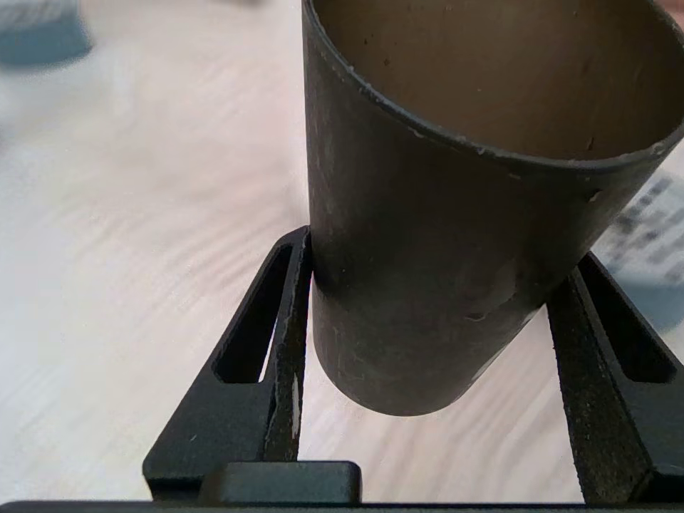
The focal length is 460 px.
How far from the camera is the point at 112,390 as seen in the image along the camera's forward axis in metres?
0.294

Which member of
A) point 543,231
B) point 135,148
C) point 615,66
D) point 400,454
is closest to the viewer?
point 543,231

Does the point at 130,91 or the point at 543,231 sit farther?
the point at 130,91

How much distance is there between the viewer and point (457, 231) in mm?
85

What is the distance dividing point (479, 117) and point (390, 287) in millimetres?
67

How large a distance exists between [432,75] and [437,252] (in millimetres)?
68

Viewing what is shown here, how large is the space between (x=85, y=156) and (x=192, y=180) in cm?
13.8

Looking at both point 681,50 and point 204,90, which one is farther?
point 204,90

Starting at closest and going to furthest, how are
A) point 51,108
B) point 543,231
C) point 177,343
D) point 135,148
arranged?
point 543,231 < point 177,343 < point 135,148 < point 51,108

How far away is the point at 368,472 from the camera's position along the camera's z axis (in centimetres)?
24.2

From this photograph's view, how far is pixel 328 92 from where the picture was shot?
85mm

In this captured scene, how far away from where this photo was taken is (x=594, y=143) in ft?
0.371

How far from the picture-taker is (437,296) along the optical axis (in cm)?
10.4

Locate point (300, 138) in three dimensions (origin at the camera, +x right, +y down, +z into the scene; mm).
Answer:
(-42, -124, 497)

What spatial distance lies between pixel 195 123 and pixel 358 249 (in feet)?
1.597

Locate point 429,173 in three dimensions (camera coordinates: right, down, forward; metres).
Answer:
(0.015, -0.014, 0.077)

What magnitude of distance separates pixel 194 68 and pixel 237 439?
0.669 m

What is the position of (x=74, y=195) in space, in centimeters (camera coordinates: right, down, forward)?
(-24.7, -5.7, 45.4)

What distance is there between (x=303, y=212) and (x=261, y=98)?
23.7 centimetres

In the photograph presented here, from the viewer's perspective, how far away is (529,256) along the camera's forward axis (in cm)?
9.0

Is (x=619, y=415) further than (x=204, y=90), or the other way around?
(x=204, y=90)

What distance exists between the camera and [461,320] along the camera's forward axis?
111mm

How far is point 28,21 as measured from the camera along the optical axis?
25.52 inches
